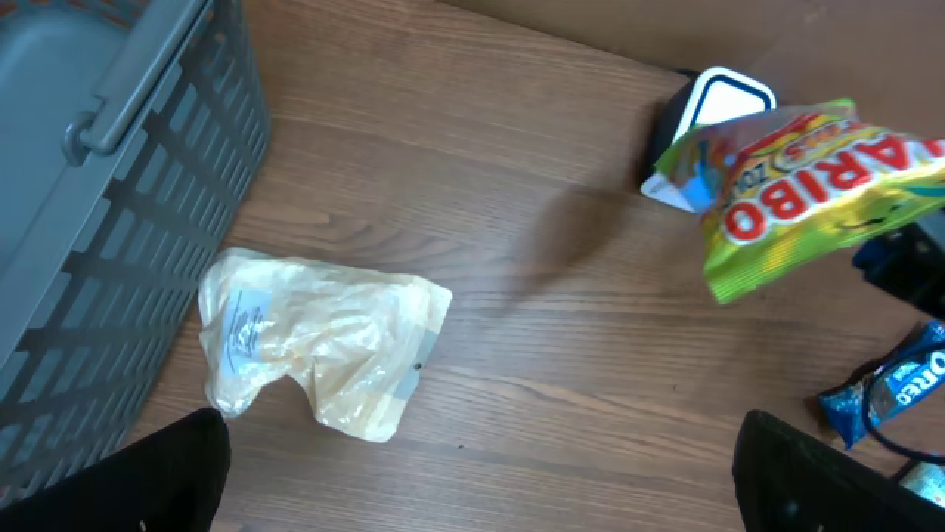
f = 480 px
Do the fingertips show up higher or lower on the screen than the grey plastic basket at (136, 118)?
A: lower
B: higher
A: lower
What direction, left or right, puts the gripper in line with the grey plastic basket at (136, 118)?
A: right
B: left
B: left
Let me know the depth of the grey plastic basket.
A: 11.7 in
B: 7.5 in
B: 7.5 in
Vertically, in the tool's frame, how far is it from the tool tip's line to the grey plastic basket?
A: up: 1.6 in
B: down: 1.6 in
A: up: 1.6 in
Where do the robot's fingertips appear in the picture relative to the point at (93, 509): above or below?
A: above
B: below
A: above
